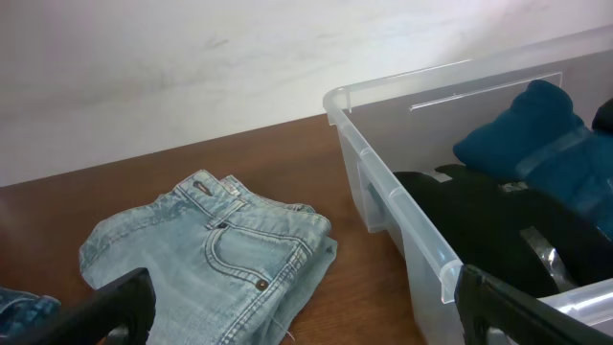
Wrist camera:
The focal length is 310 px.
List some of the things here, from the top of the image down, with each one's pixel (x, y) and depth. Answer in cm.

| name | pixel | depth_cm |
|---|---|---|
| clear plastic bin | [413, 121] | 36.4 |
| teal folded clothing | [540, 142] | 29.8 |
| black folded clothing | [487, 221] | 23.7 |
| light blue denim jeans | [226, 263] | 28.3 |

